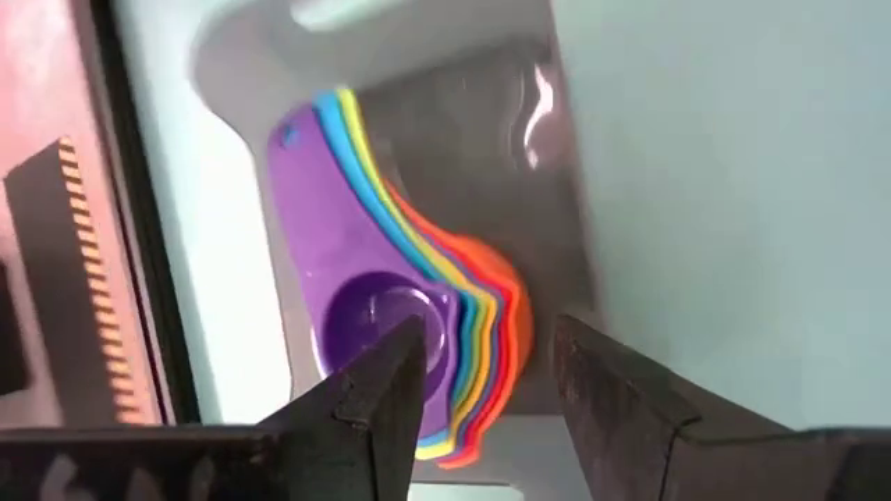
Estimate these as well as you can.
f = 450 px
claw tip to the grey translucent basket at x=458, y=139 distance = 5 inches
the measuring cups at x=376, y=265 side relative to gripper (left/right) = left
